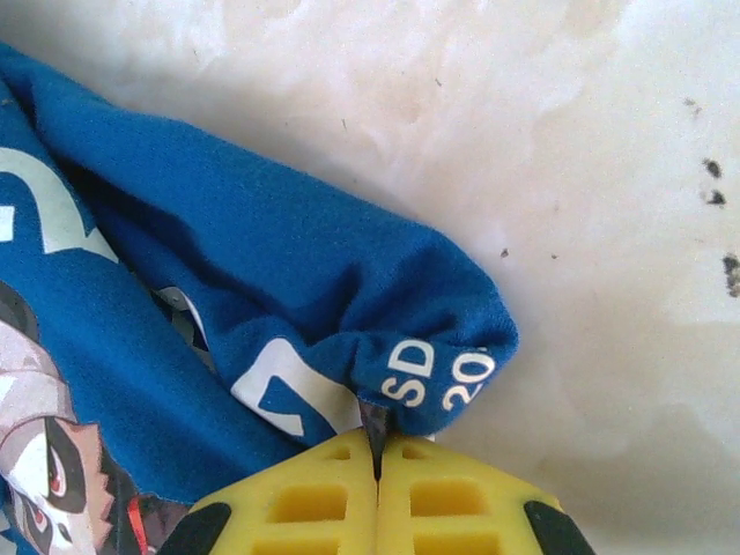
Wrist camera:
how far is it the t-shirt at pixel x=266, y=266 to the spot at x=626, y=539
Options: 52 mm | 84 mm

84 mm

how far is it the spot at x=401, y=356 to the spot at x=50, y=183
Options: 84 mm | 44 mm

84 mm

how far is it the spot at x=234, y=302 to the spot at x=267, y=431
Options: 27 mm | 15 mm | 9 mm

27 mm

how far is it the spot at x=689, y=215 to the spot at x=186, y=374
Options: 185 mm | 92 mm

92 mm

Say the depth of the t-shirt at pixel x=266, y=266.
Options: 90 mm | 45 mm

90 mm

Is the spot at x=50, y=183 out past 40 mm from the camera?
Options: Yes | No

Yes

